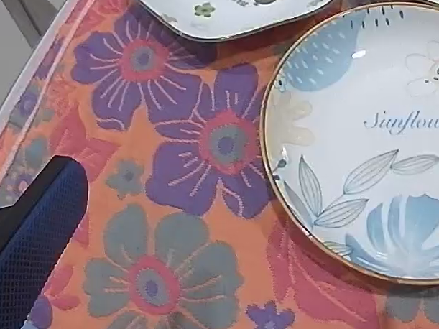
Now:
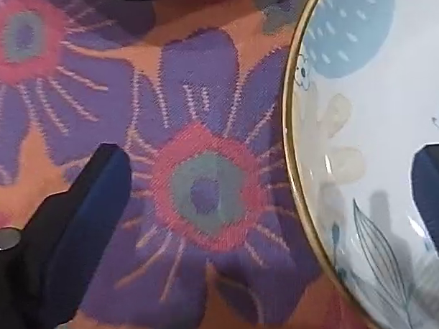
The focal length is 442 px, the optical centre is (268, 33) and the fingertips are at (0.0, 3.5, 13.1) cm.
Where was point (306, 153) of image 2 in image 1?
[273, 122]
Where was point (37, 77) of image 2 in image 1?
[148, 79]
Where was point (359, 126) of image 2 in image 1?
[314, 119]
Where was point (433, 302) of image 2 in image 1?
[338, 222]
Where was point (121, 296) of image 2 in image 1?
[170, 190]
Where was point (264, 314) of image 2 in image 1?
[243, 211]
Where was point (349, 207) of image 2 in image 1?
[297, 159]
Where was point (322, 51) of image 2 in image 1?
[297, 75]
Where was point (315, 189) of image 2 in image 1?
[274, 139]
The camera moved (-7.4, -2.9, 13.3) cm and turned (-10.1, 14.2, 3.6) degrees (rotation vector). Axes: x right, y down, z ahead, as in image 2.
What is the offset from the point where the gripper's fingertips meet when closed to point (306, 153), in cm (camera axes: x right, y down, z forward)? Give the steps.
Match in image 1: (273, 122)
Lens distortion: small
Without the rotation = (273, 122) rotated by (10.1, -14.2, -3.6) degrees = (166, 47)
Shift in x = 166 - 306 = -140 px
Pixels from centre = 166 - 268 = -102 px
Depth = (focal length · move right - pixels from centre · move ahead) / shift = (442 · (-7.4) - (-102) · 13.3) / (-140) = (-3270.8 - (-1356.6)) / (-140) = -1914.2 / (-140) = 13.7 cm
Right of the camera = (x - centre x) · depth / focal length = (306 - 268) · 13.7 / 442 = 1.2 cm
Down from the camera = (y - centre y) · depth / focal length = (153 - 33) · 13.7 / 442 = 3.7 cm
From the fingertips = (right, down, depth) - fingertips = (1.2, 3.7, 13.7) - (0.0, 3.5, 13.1) = (1.2, 0.2, 0.6) cm
Between the fingers? yes
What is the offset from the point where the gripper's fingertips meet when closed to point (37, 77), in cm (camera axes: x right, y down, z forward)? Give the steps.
Match in image 1: (148, 79)
Lens distortion: noticeable, but triangulation still works here
Without the rotation = (148, 79) rotated by (10.1, -14.2, -3.6) degrees = (21, 13)
Shift in y = 13 - 77 = -64 px
Pixels from centre = 13 - 33 = -20 px
Depth = (focal length · move down - pixels from centre · move ahead) / shift = (442 · (-2.9) - (-20) · 13.3) / (-64) = (-1281.8 - (-266)) / (-64) = -1015.8 / (-64) = 15.9 cm
Right of the camera ≈ -9.3 cm
Down from the camera ≈ 1.8 cm
From the fingertips = (right, down, depth) - fingertips = (-9.3, 1.8, 15.9) - (0.0, 3.5, 13.1) = (-9.3, -1.7, 2.8) cm
Between the fingers? no
